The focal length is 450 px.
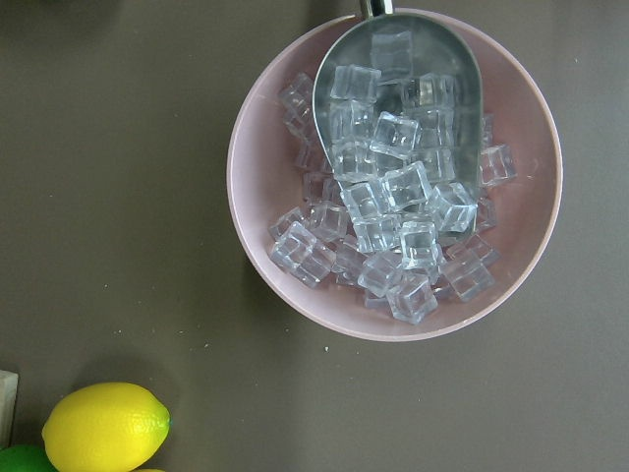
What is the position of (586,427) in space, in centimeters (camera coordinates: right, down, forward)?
(21.8, 15.5, 36.5)

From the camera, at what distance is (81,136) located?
385 mm

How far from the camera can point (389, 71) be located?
0.934ft

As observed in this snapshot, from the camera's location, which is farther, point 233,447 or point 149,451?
point 233,447

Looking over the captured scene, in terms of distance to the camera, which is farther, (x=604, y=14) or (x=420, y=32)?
(x=604, y=14)

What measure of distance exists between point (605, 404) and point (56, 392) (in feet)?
1.486

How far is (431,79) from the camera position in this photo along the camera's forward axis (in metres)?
0.281

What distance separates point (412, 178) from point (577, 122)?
18.5cm

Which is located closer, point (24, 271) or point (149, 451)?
point (149, 451)

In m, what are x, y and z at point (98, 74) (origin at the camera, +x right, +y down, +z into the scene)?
(-0.184, -0.136, 0.385)

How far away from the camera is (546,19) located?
14.56 inches

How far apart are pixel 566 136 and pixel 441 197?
0.537 ft

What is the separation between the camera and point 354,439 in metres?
0.372

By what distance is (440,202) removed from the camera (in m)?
0.280

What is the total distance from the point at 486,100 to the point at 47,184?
356 mm

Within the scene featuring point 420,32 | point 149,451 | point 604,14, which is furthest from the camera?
point 604,14

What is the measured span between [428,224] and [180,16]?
0.275 meters

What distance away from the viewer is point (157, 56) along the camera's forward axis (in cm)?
38.3

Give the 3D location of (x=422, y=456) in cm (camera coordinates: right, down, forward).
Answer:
(8.7, 18.1, 37.0)

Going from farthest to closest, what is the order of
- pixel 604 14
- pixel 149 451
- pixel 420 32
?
pixel 604 14, pixel 149 451, pixel 420 32

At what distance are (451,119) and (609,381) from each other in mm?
256

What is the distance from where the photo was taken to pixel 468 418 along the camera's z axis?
1.210ft

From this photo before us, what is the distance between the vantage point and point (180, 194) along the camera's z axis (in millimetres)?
381
